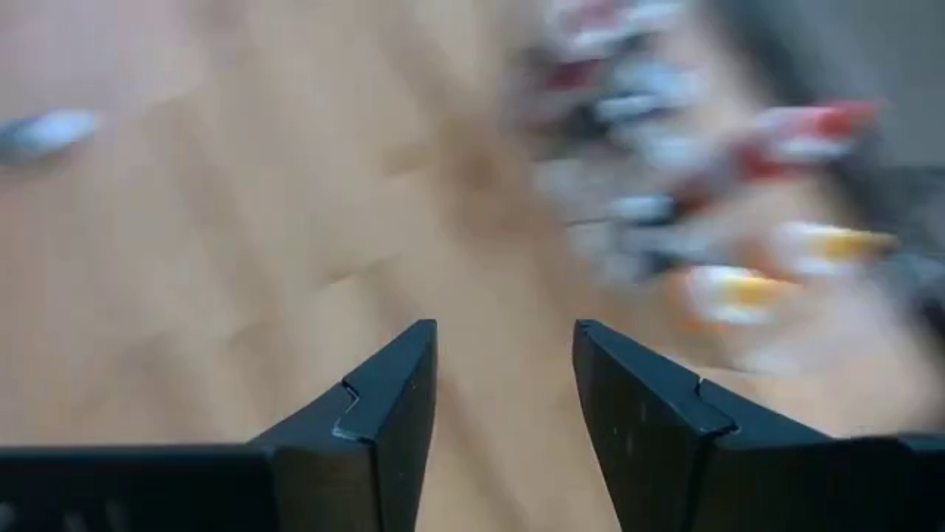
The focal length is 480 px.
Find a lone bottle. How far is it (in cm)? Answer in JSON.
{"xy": [45, 135], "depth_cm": 28.6}
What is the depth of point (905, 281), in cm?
34.6
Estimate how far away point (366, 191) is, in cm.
31.0
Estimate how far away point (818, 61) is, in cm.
38.1
